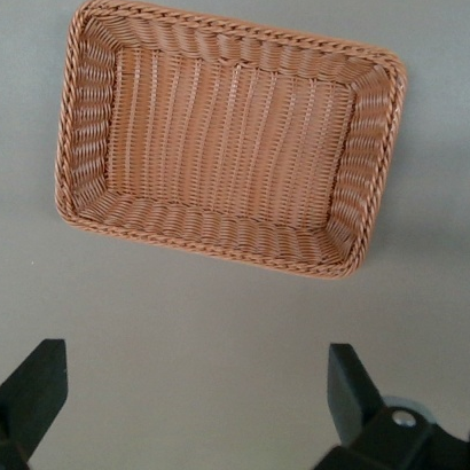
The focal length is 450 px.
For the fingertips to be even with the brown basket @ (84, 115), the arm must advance 33.3 cm.
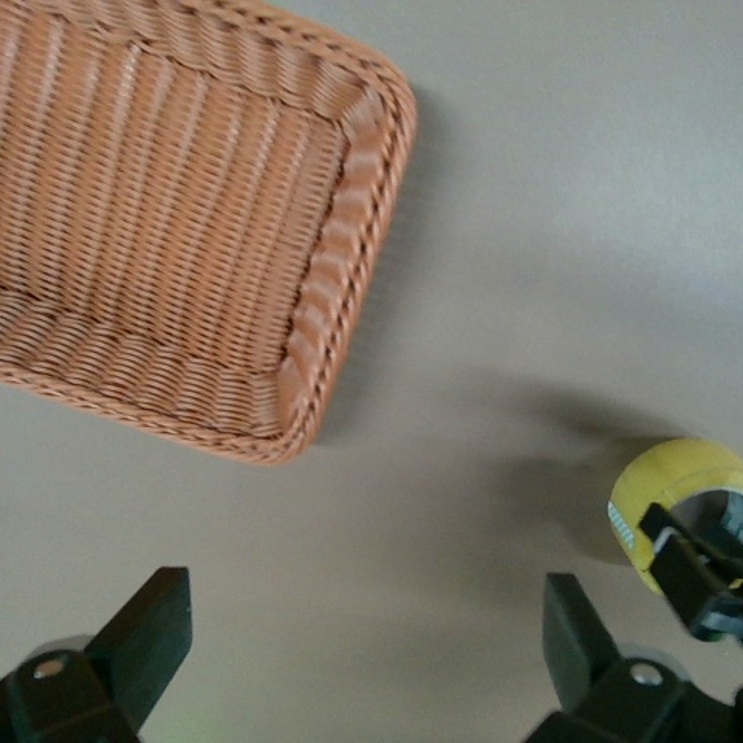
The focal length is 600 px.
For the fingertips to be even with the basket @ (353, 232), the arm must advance 18.3 cm.
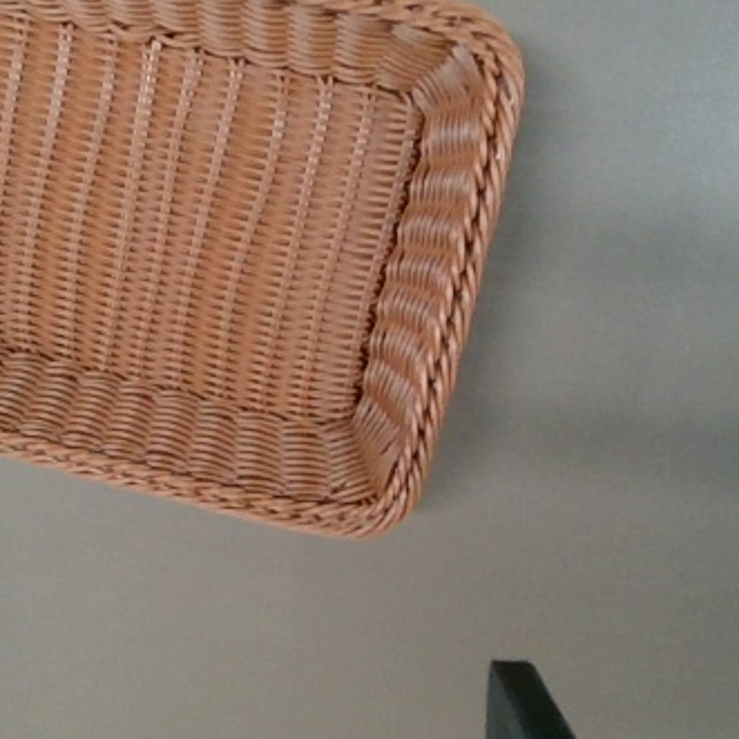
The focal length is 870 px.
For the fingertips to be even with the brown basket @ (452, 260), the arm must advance 22.4 cm.
